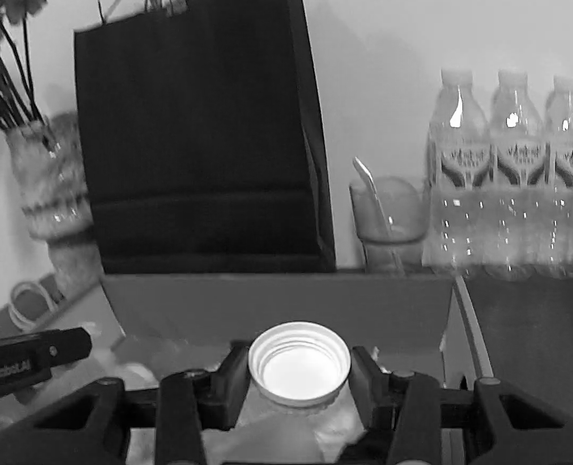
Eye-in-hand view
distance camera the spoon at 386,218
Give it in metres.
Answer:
About 0.409 m.
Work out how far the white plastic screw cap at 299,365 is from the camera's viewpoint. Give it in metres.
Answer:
About 0.134 m.
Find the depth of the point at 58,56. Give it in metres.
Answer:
About 0.480 m.
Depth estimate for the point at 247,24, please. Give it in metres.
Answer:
About 0.309 m.
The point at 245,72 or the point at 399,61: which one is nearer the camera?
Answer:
The point at 245,72.
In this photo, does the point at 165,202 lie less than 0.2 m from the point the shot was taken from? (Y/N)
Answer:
N.
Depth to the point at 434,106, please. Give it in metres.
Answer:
About 0.401 m.
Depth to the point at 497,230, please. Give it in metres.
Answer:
About 0.385 m.
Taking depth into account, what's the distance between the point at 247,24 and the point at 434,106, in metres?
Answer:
About 0.220 m.
